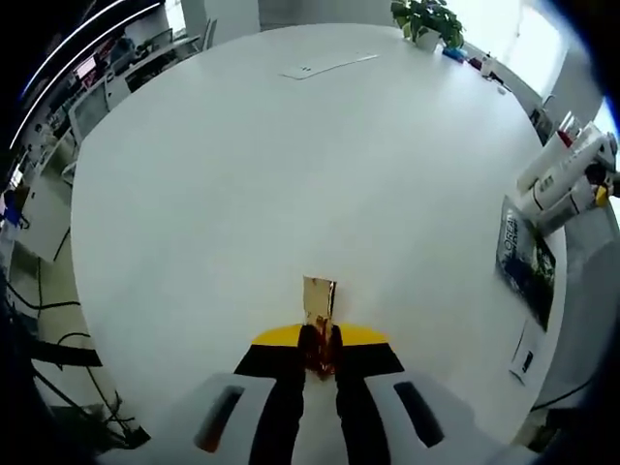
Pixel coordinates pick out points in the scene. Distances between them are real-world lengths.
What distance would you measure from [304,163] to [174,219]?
0.428 feet

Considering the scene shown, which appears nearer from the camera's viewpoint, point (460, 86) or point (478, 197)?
point (478, 197)

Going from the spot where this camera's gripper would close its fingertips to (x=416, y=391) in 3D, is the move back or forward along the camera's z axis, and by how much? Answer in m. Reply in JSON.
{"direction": "back", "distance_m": 0.079}

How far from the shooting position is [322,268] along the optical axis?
0.140m

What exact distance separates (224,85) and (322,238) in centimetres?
32.7

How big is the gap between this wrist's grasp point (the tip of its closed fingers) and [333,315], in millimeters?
16

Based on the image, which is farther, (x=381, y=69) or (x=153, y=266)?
(x=381, y=69)

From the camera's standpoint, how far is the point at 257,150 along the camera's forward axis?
7.36 inches

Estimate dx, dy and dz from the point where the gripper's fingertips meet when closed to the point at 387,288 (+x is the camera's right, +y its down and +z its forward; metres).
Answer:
(0.054, -0.011, 0.010)

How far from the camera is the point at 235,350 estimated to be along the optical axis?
115mm

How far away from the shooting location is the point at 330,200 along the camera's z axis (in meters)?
0.163

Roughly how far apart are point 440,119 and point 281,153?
0.806 ft

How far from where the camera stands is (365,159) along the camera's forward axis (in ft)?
0.603

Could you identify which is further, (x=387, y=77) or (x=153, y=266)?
(x=387, y=77)

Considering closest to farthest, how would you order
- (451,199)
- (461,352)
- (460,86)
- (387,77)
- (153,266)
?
(461,352) < (153,266) < (451,199) < (387,77) < (460,86)

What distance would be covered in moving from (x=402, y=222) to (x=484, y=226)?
10.4 cm

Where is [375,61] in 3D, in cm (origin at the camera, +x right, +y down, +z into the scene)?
(14.0, -38.9, 33.1)

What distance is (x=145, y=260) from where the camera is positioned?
138 millimetres

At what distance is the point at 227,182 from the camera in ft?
0.559

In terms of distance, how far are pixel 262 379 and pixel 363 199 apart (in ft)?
0.479

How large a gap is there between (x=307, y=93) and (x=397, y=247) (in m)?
0.235

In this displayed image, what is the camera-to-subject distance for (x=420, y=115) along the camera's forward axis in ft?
0.752

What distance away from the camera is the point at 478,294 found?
0.424ft

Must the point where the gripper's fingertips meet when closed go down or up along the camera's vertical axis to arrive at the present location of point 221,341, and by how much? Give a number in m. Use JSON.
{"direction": "down", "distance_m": 0.025}

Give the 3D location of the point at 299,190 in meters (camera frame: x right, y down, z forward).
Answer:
(-0.012, -0.034, 0.167)

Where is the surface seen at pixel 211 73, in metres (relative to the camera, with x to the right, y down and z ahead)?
(-0.226, -0.351, 0.307)

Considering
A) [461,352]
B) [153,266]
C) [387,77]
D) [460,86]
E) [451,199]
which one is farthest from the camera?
[460,86]
